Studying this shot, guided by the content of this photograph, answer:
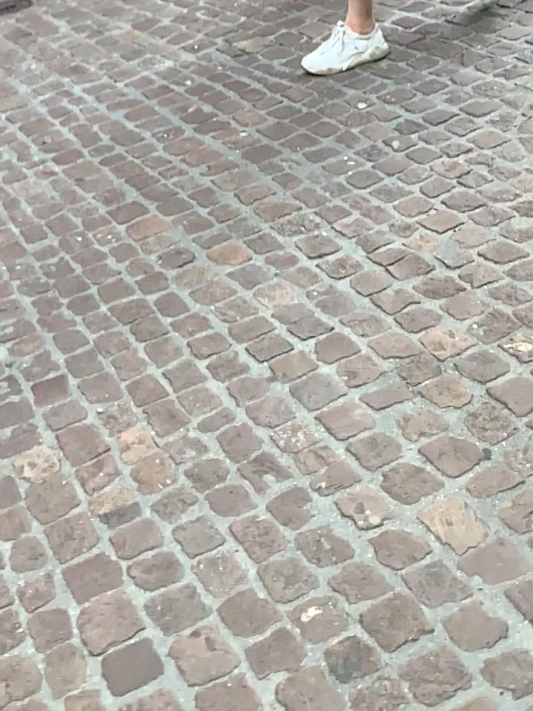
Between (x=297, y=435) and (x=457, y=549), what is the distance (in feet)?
1.32

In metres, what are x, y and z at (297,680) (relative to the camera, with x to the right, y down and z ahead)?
(0.04, 0.46, 1.82)

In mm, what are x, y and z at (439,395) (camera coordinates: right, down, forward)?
(327, 74, 2318)

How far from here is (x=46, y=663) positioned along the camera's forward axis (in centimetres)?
190

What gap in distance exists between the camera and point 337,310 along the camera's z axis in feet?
8.50

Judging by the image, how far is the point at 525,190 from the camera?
2923mm

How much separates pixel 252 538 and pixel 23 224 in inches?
51.9

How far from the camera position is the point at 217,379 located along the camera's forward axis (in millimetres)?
2434

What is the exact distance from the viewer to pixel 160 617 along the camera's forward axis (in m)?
1.95

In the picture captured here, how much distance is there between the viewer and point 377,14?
3.92 metres

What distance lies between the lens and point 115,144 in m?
3.39

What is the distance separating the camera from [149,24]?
416 cm

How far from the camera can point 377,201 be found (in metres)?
2.96

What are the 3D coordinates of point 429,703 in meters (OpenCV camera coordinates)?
(0.23, 0.48, 1.76)
